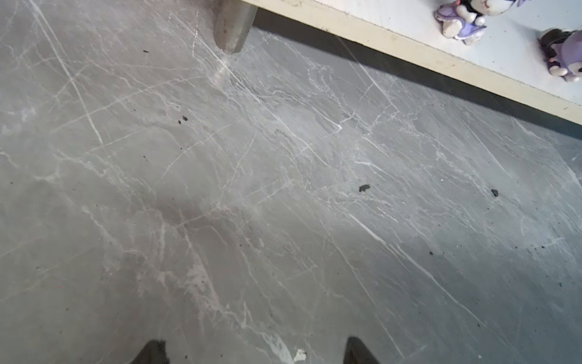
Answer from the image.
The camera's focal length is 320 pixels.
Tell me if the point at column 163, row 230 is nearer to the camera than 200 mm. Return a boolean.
true
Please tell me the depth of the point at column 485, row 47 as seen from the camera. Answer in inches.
10.1 in
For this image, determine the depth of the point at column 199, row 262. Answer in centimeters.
17.3 cm
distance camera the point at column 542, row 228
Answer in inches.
12.6 in
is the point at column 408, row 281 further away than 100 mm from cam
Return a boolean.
true
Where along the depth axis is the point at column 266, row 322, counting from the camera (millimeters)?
178 mm
